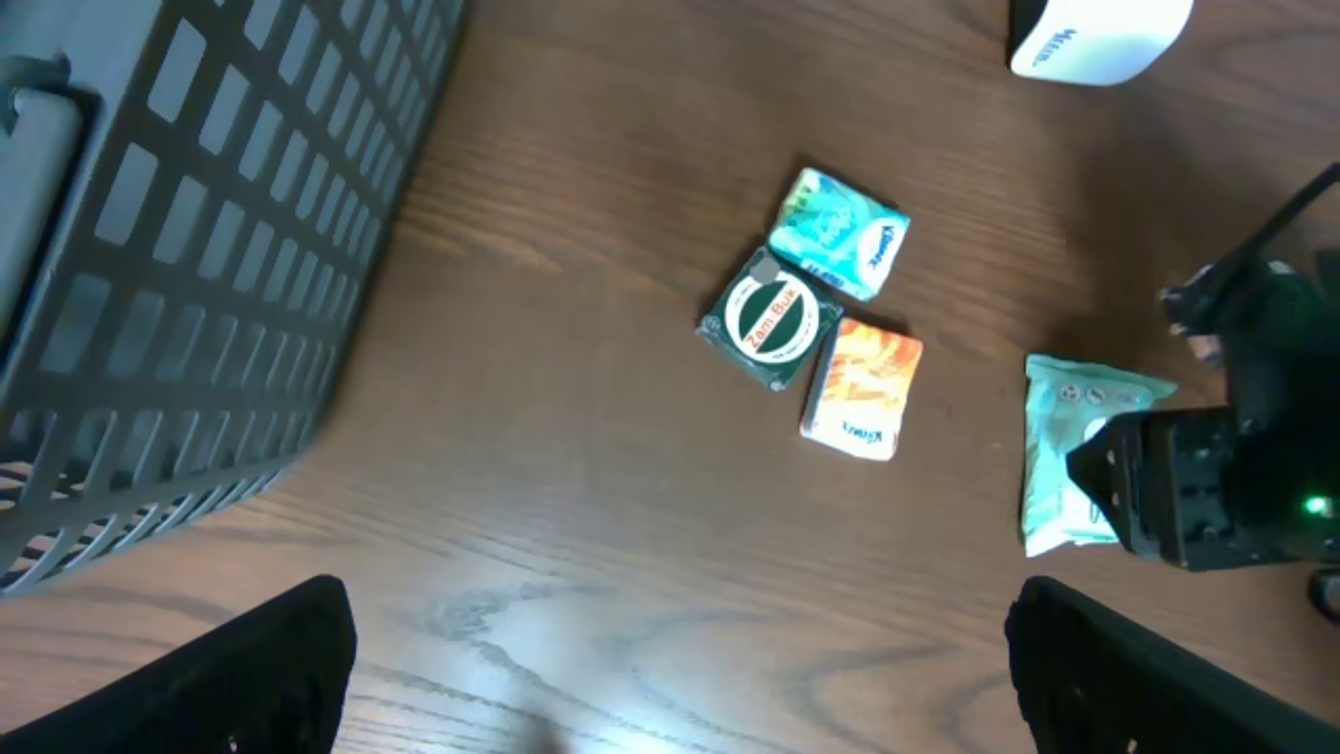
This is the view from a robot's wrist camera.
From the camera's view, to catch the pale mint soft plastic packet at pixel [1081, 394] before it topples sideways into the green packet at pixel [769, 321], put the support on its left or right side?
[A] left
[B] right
A
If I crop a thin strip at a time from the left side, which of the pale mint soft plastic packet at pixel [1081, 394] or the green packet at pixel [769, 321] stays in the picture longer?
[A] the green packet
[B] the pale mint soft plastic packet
B
